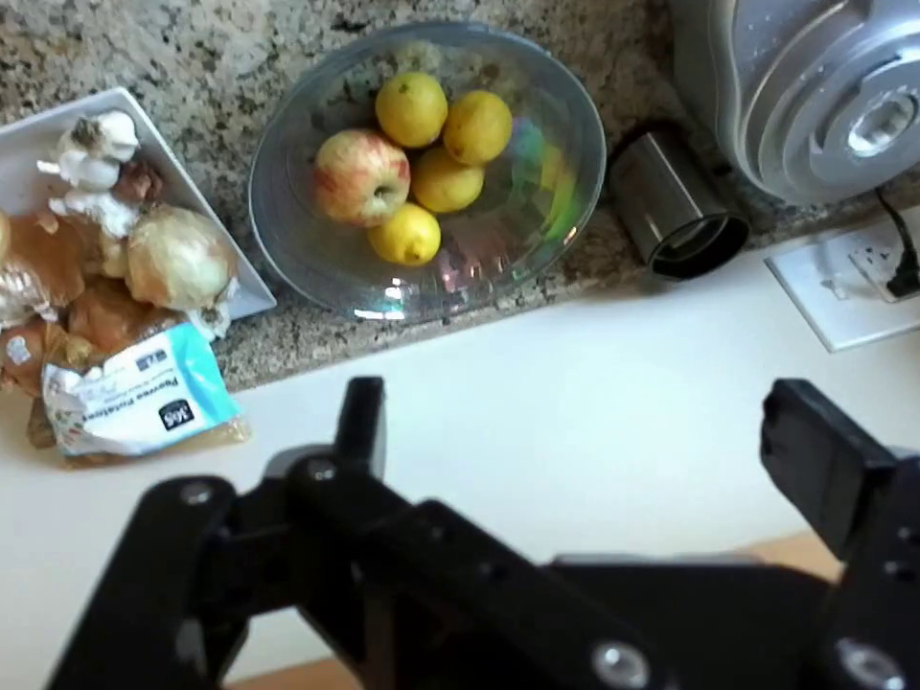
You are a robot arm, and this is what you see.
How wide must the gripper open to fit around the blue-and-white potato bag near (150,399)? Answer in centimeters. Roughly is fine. 10 centimeters.
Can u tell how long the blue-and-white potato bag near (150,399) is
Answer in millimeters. 154 millimeters.
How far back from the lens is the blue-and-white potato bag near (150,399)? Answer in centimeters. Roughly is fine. 64 centimeters.
